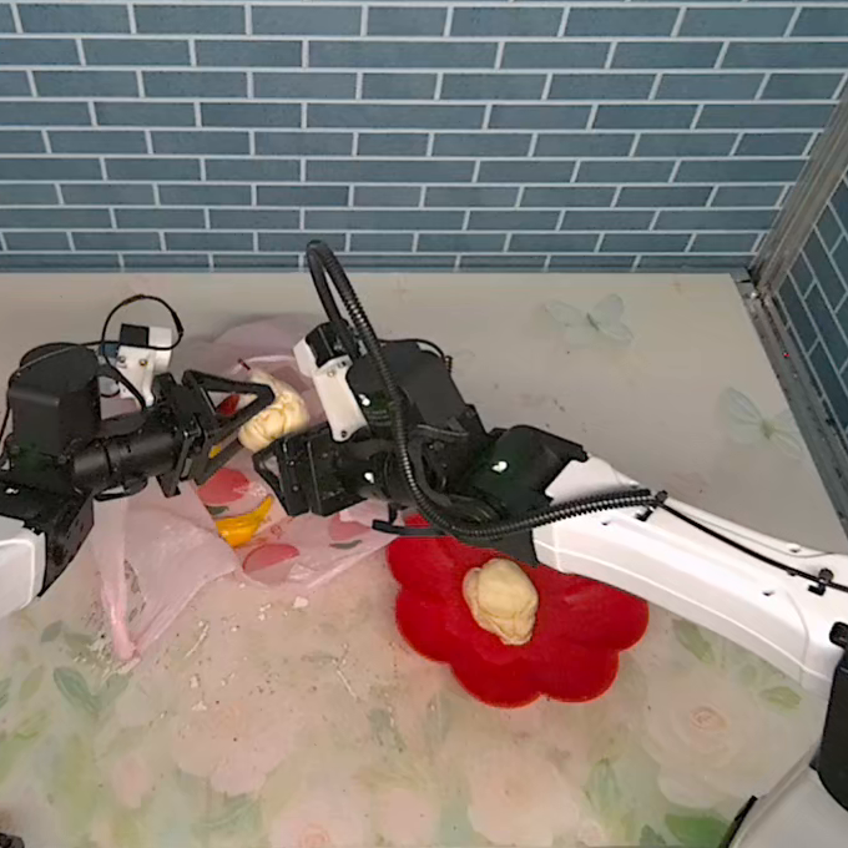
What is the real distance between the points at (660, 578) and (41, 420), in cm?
41.8
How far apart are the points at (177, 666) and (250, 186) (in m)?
0.591
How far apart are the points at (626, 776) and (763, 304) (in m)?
0.711
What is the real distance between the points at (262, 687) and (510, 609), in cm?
25.0
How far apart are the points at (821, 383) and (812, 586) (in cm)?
80.5
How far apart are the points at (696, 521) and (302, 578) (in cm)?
44.6
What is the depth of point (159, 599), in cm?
82.8
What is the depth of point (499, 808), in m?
0.819
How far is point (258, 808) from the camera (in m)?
0.813
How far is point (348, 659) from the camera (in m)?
0.900
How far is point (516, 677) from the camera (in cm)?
85.4
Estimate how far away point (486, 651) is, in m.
0.901
